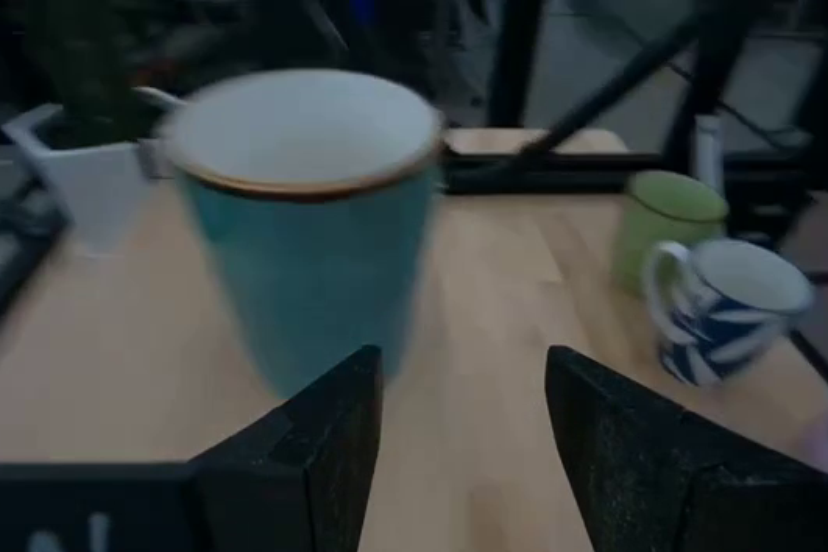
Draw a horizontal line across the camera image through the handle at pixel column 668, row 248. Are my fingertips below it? Yes.
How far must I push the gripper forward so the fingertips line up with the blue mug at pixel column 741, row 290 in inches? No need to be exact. About 10 inches.
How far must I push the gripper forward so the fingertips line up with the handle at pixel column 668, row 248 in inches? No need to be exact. About 12 inches.
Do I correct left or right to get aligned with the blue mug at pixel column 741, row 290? Right.
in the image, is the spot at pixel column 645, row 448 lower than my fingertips Yes.
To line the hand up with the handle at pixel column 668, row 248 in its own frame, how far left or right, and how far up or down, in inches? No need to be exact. 7 inches right, 2 inches down.
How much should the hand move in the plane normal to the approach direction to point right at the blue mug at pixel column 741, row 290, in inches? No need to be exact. 8 inches right, 3 inches down.
